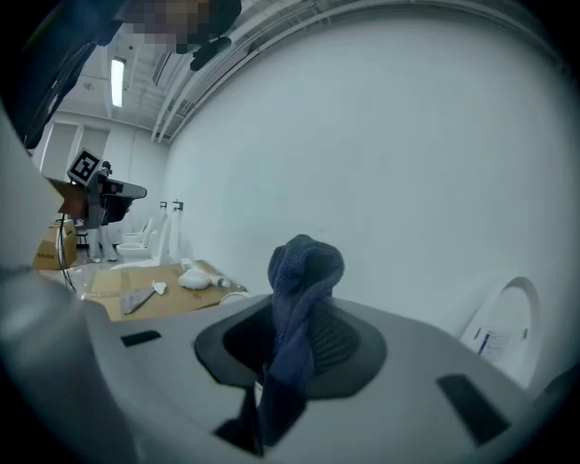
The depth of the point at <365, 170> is 0.418 meters.
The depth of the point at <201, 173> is 1.133 meters.
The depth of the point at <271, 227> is 0.640 meters.
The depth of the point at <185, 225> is 1.338 meters.
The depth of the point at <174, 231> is 1.489 meters.
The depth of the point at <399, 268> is 0.364 meters.
